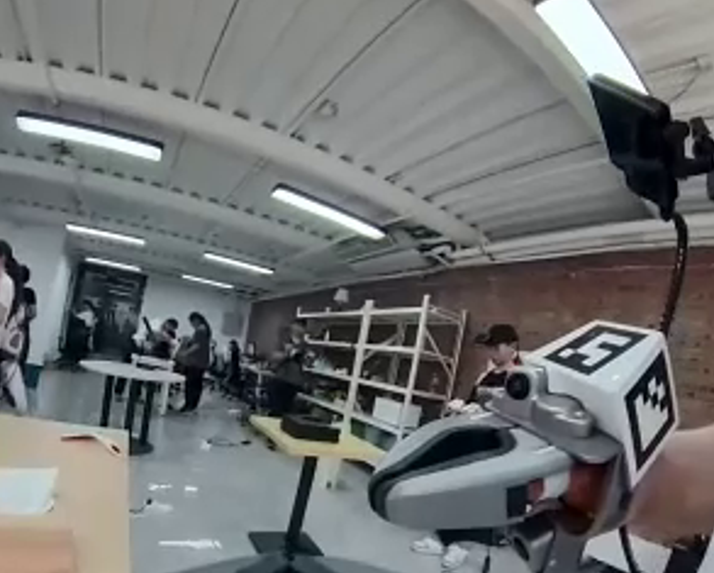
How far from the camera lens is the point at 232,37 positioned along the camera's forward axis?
1.99 metres

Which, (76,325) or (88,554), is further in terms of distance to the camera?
(76,325)

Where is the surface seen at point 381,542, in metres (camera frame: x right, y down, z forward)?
(0.233, 1.716, 2.123)

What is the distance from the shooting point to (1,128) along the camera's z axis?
256.2cm

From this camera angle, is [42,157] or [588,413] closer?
[588,413]

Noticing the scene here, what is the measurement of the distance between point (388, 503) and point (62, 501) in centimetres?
74.0

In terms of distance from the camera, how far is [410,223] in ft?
14.47

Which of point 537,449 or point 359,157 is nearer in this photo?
point 537,449

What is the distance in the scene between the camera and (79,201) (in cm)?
439.4

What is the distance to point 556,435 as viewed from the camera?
189mm

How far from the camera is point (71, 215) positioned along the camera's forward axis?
4610mm

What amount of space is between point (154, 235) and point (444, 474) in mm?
5809

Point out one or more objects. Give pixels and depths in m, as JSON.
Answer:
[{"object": "tissue box", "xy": [18, 544], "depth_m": 0.268}]

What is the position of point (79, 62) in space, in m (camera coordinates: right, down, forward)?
(-1.798, -1.700, 2.022)

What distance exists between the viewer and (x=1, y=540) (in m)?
0.26

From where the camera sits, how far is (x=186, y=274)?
5.45 meters

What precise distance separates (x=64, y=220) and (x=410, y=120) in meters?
5.06

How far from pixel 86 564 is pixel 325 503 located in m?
2.65
